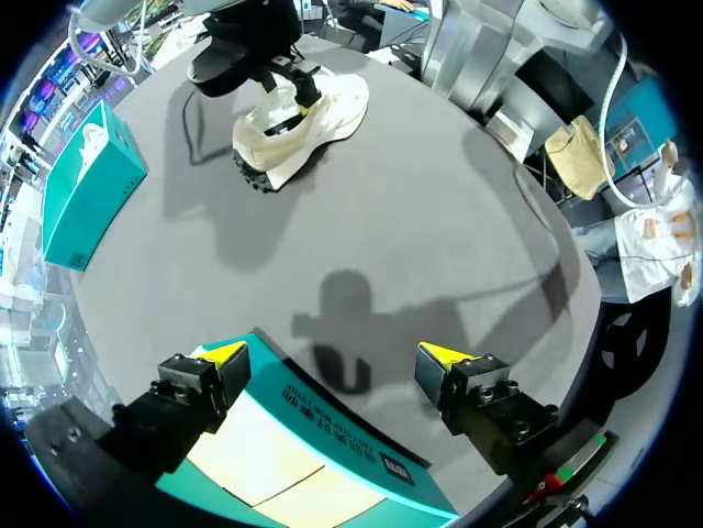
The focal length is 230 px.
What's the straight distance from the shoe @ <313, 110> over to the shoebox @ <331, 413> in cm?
~40.2cm
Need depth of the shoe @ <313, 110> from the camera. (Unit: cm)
~27.2cm
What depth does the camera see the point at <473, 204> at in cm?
~35.2cm
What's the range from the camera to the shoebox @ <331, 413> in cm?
~24.9cm
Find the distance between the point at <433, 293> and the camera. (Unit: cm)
~31.8cm
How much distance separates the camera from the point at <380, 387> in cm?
~28.8cm
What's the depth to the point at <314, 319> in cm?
~30.3cm
